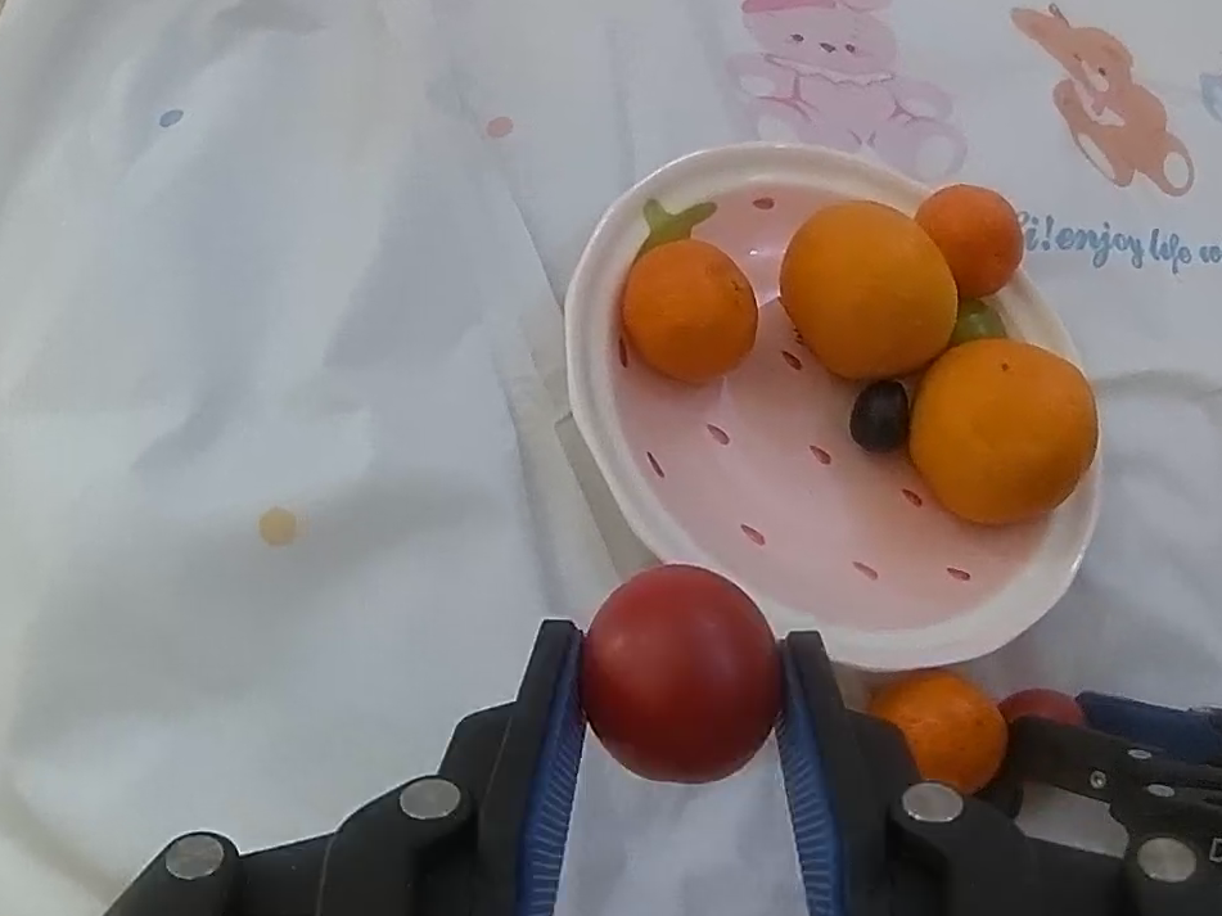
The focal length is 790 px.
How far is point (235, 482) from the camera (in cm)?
19.3
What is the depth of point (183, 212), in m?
0.223
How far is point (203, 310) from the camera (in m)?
0.212
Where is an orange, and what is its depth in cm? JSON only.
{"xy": [1004, 436], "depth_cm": 22.9}
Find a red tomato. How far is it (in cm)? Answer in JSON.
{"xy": [682, 657], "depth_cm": 10.3}
